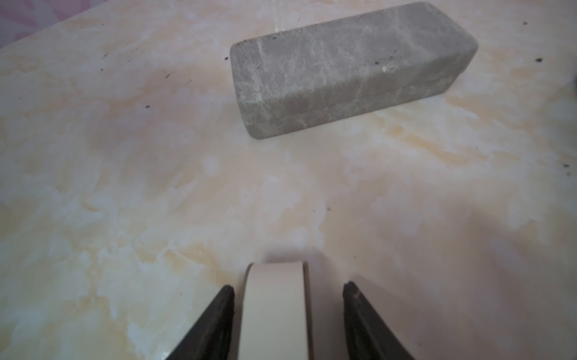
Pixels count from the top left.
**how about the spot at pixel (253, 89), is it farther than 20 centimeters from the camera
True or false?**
false

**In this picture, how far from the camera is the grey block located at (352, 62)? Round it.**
about 13 centimeters

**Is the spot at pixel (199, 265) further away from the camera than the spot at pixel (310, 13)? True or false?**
false

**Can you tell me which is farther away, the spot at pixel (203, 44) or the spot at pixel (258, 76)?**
the spot at pixel (203, 44)

